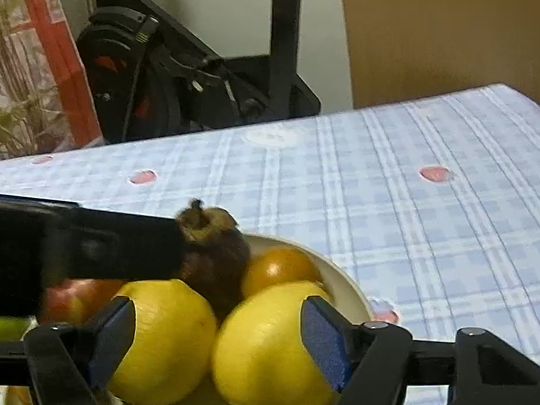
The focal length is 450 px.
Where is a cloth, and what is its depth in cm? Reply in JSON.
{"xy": [468, 209], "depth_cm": 28.2}
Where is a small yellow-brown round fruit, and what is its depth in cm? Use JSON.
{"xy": [283, 263], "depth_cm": 22.0}
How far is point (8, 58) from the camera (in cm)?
102.1
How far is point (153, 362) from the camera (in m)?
0.182
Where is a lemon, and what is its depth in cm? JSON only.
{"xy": [163, 365], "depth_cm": 18.3}
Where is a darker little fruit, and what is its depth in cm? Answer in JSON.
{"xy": [216, 252], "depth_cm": 22.9}
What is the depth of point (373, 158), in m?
0.368
